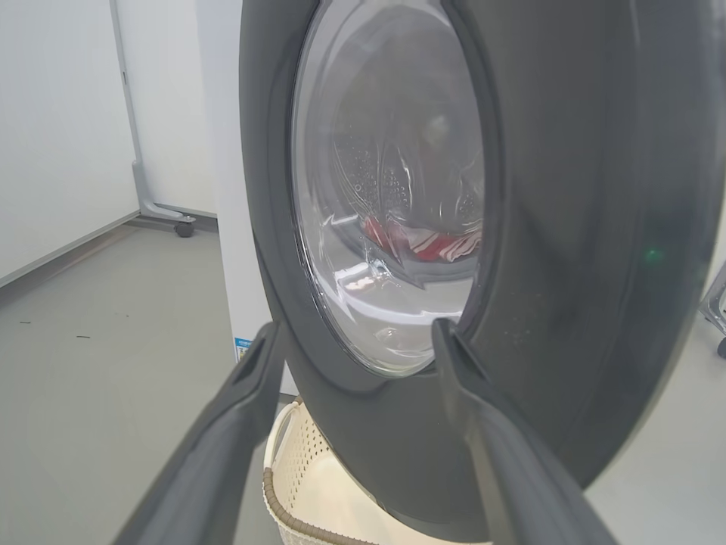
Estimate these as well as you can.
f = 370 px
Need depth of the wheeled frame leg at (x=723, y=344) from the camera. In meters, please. Roughly 0.950 metres.
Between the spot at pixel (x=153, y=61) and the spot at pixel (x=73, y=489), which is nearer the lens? The closer one is the spot at pixel (x=73, y=489).
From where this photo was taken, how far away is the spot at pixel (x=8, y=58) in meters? Maybe 0.732 metres.
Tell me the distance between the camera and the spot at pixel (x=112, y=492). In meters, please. It's roughly 0.495 metres from the lens.
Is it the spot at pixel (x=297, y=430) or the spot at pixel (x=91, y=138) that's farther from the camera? The spot at pixel (x=91, y=138) is further.
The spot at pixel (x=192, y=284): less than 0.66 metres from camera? no
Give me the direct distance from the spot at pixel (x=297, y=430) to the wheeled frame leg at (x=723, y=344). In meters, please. That's roughly 1.130 metres.
